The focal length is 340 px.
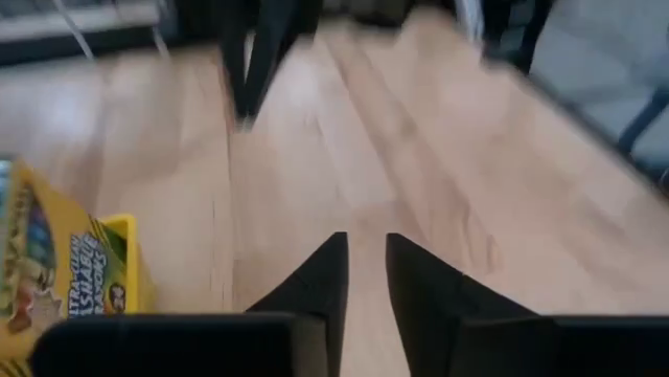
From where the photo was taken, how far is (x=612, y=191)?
0.272 metres

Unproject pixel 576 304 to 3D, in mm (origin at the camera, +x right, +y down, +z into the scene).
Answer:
(150, 71, 211)

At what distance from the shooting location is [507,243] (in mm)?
243

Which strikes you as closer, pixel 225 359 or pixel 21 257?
pixel 225 359

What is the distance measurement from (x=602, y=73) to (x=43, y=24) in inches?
92.32

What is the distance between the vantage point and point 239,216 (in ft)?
0.882

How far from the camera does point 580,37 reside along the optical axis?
2139 millimetres

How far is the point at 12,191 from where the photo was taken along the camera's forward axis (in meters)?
0.126

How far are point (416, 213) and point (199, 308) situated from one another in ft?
0.555

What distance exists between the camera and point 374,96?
37.7 cm

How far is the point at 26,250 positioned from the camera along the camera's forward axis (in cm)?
12.4

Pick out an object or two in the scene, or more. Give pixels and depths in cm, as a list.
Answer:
- crayon boxes [47,266]: 13.2 cm

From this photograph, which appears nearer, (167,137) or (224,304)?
(224,304)

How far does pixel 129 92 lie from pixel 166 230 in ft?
0.778

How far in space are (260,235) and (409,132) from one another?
17.5 cm

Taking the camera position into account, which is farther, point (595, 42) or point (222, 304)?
point (595, 42)

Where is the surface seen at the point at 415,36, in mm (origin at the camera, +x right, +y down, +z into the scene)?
(112, -221, 480)

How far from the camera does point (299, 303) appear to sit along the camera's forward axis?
0.063 meters
